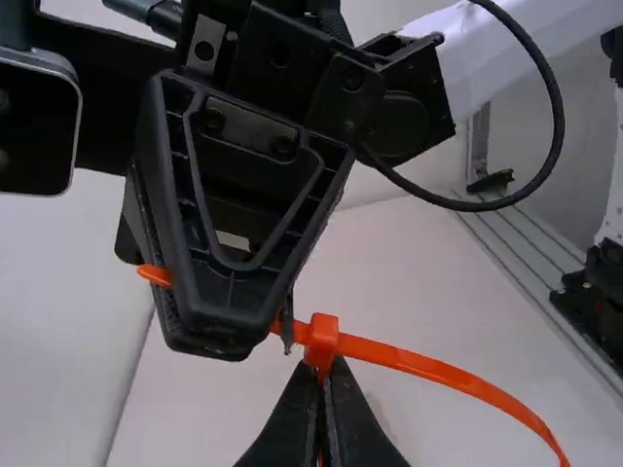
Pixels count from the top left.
Can you tell if the spot at pixel 578,440 is closer to the camera than the spot at pixel 474,137?

Yes.

What's the depth of the spot at pixel 458,132 in this frame in cm? Round it. Don't use digits.

Eighty-nine centimetres.

Estimate the distance from the camera to the spot at pixel 521,53. (in cm) Round it. Don't use digits.

Twenty-two centimetres.

Of the spot at pixel 77,256 and the spot at pixel 190,192, which is a longer way from the camera?

The spot at pixel 77,256.

Roughly how far is the spot at pixel 578,440 from the spot at pixel 458,132 in the actual scene in cm? Round it. Don't use digits.

Sixty-seven centimetres.

Less than 20 centimetres from the camera: is that where the spot at pixel 501,337 is?

No.

If you stretched a string from the spot at pixel 474,137 straight to the spot at pixel 501,337, how long would it be in cm? Round it. Don't use digits.

Forty-nine centimetres.

